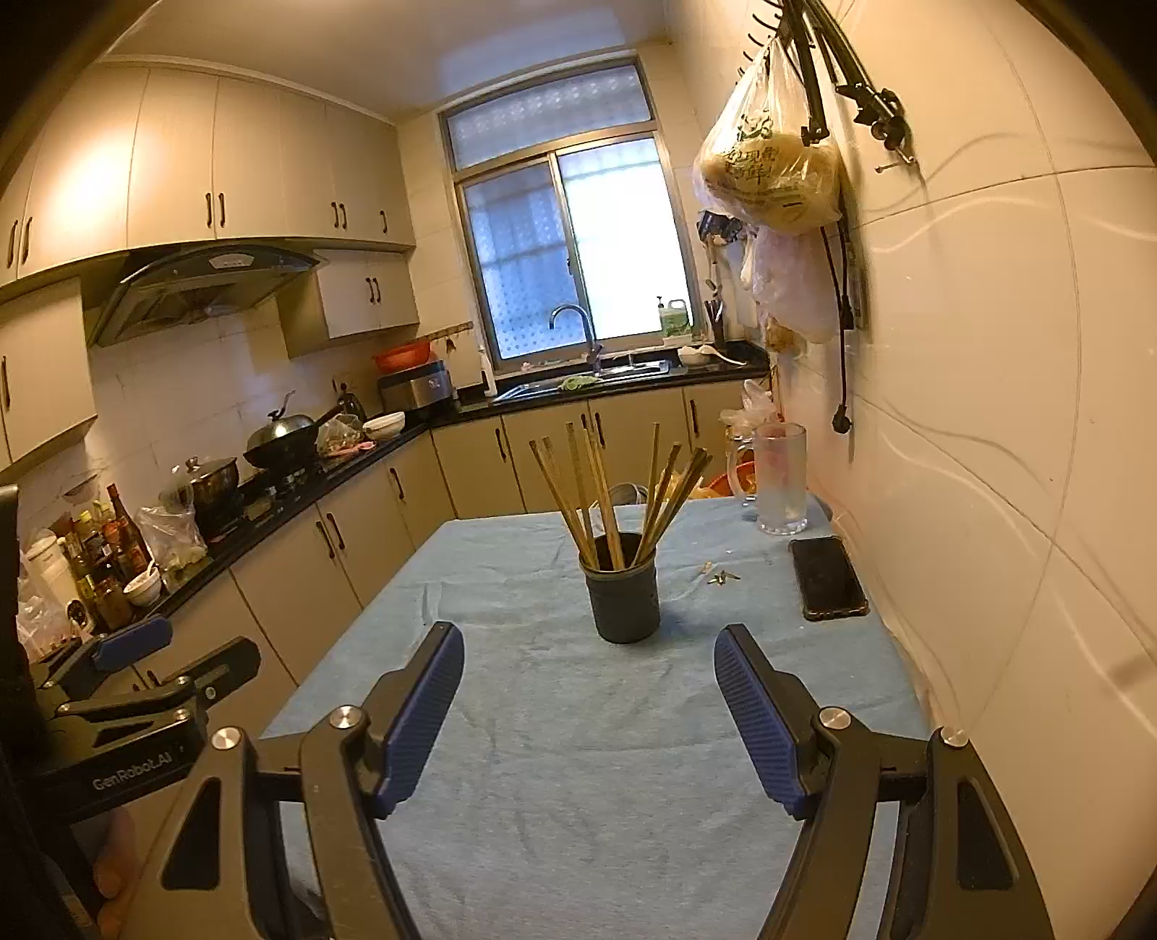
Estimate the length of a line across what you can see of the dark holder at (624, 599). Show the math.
Physical span ≈ 7.1 cm
Opposite edges: (589, 591), (656, 585)
Span in pixels = √((656 - 589)² + (591 - 585)²) = 67 px
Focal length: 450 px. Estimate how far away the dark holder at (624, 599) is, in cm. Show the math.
Distance from the camera = focal length × physical span / span in pixels = 450 × 7.1 / 67 = 47.7 cm
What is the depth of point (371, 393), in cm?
214.2
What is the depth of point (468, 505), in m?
1.998
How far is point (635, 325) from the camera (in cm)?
212.5
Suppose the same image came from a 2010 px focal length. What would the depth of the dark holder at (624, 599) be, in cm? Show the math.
Distance from the camera = focal length × physical span / span in pixels = 2010 × 7.1 / 67 = 213.0 cm
